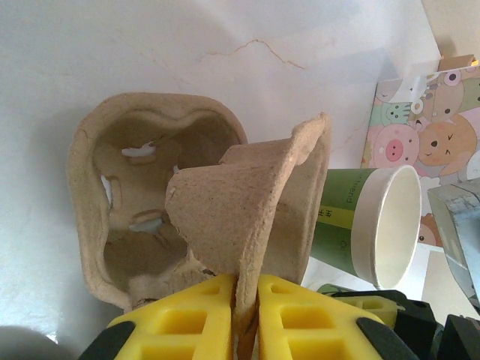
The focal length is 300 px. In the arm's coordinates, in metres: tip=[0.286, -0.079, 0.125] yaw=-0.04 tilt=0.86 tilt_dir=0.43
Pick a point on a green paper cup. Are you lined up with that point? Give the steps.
Green paper cup: pixel (374, 226)
Going straight down, the gripper lands at: (111, 229)
Gap right in the image: about 0.107 m
Gap up in the image: about -0.001 m
Image right, in the arm's axes = (cos(yaw), sin(yaw)) = (cos(-0.04), sin(-0.04)) = (0.999, -0.040)
Image up, in the arm's axes = (-sin(yaw), cos(yaw)) = (0.040, 0.999)
Move = gap right * image right + gap up * image up = 0.107 * (0.999, -0.040) + (-0.001) * (0.040, 0.999) = (0.107, -0.005) m
Target = tip + move = (0.286, -0.079) + (0.107, -0.005) = (0.393, -0.084) m
Distance to move = sqrt(0.107^2 + (-0.005)^2) = 0.107 m
Lined up (within 0.02 m)? 0.107 >= 0.02, so no
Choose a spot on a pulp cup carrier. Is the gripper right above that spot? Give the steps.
Pulp cup carrier: pixel (256, 203)
Going straight down, the gripper lands at: (111, 229)
Gap right in the image: about -0.002 m
Gap up in the image: about 0.029 m
Image right, in the arm's axes = (cos(yaw), sin(yaw)) = (cos(-0.04), sin(-0.04)) = (0.999, -0.040)
Image up, in the arm's axes = (-sin(yaw), cos(yaw)) = (0.040, 0.999)
Move = gap right * image right + gap up * image up = -0.002 * (0.999, -0.040) + 0.029 * (0.040, 0.999) = (-0.001, 0.029) m
Target = tip + move = (0.286, -0.079) + (-0.001, 0.029) = (0.285, -0.050) m
Distance to move = sqrt((-0.001)^2 + 0.029^2) = 0.029 m
Lined up (within 0.02 m)? 0.029 >= 0.02, so no
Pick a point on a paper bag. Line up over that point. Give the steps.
Paper bag: pixel (427, 127)
Going straight down, the gripper lands at: (111, 229)
Gap right in the image: about 0.345 m
Gap up in the image: about 0.067 m
Image right, in the arm's axes = (cos(yaw), sin(yaw)) = (cos(-0.04), sin(-0.04)) = (0.999, -0.040)
Image up, in the arm's axes = (-sin(yaw), cos(yaw)) = (0.040, 0.999)
Move = gap right * image right + gap up * image up = 0.345 * (0.999, -0.040) + 0.067 * (0.040, 0.999) = (0.347, 0.053) m
Target = tip + move = (0.286, -0.079) + (0.347, 0.053) = (0.633, -0.026) m
Distance to move = sqrt(0.347^2 + 0.053^2) = 0.351 m
Already lined up (within 0.02 m)? 0.351 >= 0.02, so no
